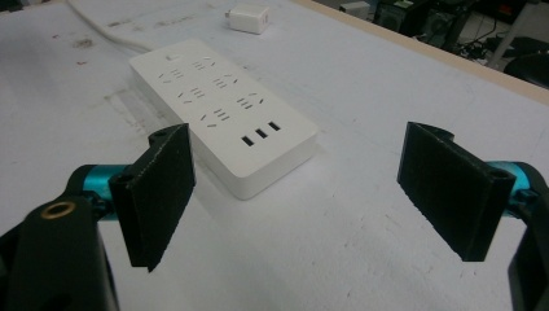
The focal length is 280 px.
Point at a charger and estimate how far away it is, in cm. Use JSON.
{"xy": [249, 16], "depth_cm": 40.4}
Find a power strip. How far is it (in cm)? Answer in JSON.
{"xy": [253, 136], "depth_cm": 23.0}
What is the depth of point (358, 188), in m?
0.235
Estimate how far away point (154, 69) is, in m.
0.296
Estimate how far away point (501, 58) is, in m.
1.494
